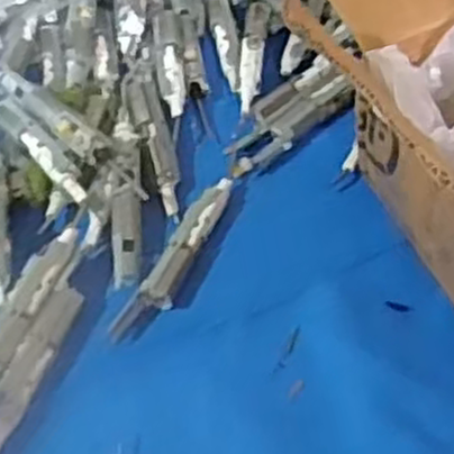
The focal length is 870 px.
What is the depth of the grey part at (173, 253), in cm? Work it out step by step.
Edge pixels: (227, 178), (119, 341)
Actual span ≈ 11.9 cm
Span in the image = sqrt((227 - 119)^2 + (341 - 178)^2) = 196 px
Depth = focal length * actual span / span in the image = 870 * 11.9 / 196 = 52.8 cm
